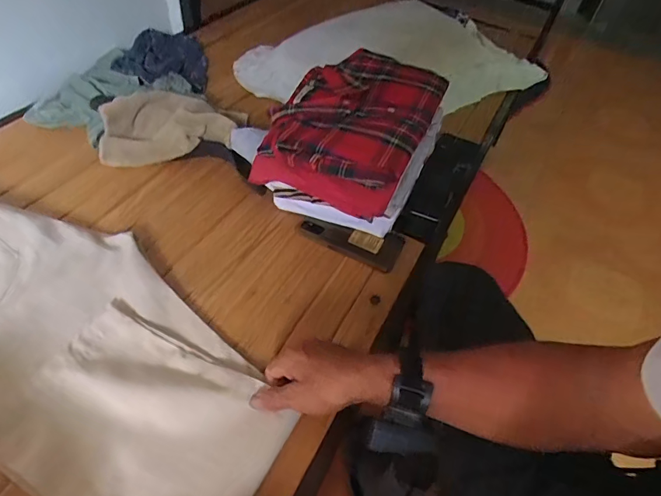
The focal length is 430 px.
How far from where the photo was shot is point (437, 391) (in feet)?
1.319

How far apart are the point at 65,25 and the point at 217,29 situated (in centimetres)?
46.3

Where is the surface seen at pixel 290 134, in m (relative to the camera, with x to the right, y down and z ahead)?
(-0.056, -0.160, 0.608)

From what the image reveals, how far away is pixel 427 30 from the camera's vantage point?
1023 mm

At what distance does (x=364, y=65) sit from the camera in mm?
758

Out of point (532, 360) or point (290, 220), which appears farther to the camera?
point (290, 220)

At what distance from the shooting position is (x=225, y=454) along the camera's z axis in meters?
0.445

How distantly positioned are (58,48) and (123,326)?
3.033 feet

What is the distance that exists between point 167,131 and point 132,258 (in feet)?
0.894

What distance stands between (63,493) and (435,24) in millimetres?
1082

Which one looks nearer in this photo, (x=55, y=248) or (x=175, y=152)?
(x=55, y=248)

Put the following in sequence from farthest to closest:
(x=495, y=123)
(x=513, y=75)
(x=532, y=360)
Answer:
(x=495, y=123), (x=513, y=75), (x=532, y=360)

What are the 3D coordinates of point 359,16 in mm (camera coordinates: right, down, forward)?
(66, -535, 996)

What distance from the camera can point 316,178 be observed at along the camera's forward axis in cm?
60.8

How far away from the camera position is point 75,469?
0.423m

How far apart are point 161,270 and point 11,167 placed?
390 millimetres

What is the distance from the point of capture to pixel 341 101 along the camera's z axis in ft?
2.231

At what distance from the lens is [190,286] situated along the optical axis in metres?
0.601

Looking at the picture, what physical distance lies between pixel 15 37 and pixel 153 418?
1065 millimetres

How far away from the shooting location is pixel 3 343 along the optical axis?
1.638 ft

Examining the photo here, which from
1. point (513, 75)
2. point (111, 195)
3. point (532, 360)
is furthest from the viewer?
point (513, 75)

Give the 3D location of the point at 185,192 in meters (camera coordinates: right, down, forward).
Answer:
(-0.238, -0.092, 0.710)

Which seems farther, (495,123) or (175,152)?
(495,123)
